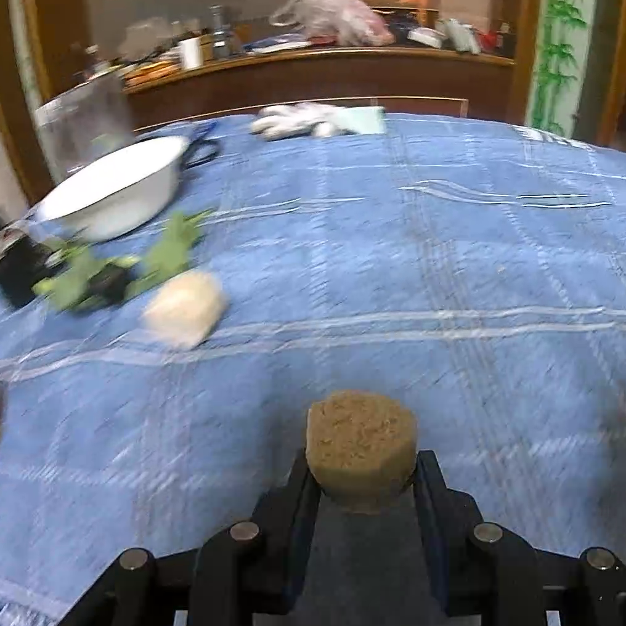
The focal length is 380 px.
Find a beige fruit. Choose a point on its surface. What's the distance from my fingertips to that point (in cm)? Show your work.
Where the fingertips would meet: pixel (365, 461), depth: about 13.1 cm
Beige fruit: pixel (361, 439), depth: about 10.1 cm
Forward = object depth - fingertip depth = 10.1 - 13.1 = -3.0 cm
Right of the fingertips: about -0.1 cm
Down from the fingertips: about -1.4 cm
Straight-line distance = sqrt(forward^2 + right^2 + down^2) = sqrt((-3.0)^2 + (-0.1)^2 + (-1.4)^2) = 3.3 cm
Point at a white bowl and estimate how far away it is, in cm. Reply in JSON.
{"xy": [129, 185], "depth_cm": 21.3}
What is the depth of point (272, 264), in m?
0.217
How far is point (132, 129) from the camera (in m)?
0.293
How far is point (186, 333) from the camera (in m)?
0.170
